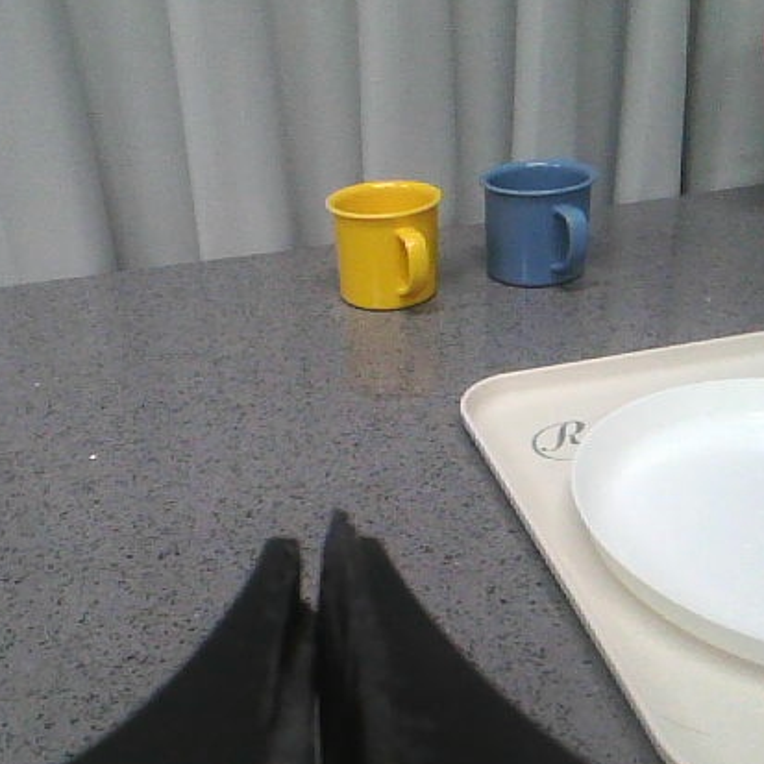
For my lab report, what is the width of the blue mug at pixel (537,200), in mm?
70 millimeters
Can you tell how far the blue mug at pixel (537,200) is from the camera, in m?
0.586 meters
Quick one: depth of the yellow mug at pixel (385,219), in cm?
57.1 centimeters
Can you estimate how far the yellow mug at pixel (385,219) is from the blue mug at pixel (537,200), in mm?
101 millimeters
